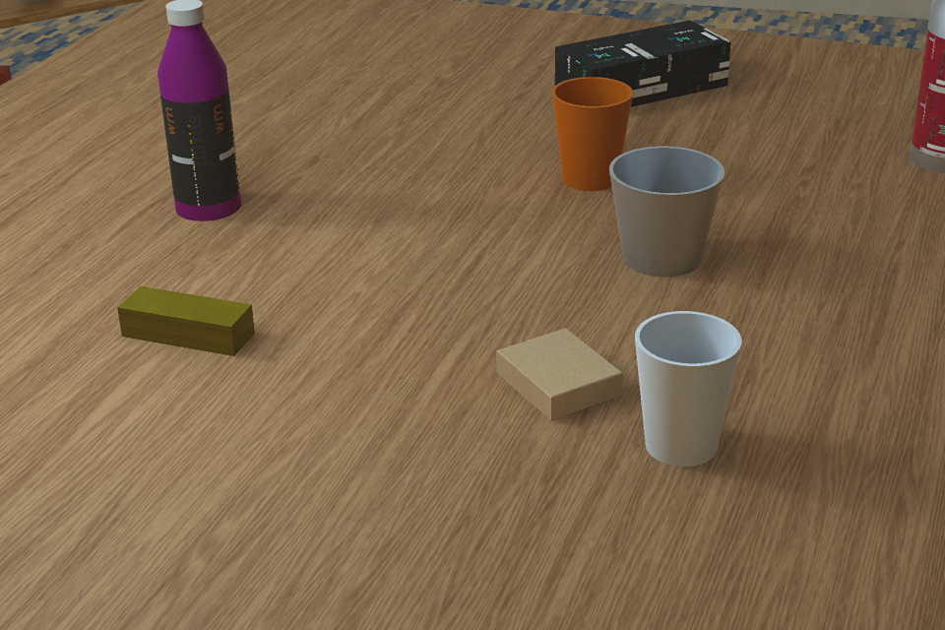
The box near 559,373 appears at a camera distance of 1.05 meters.
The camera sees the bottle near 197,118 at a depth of 1.26 meters.
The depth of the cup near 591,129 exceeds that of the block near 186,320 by 0.19 meters.
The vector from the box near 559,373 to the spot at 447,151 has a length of 0.44 meters.
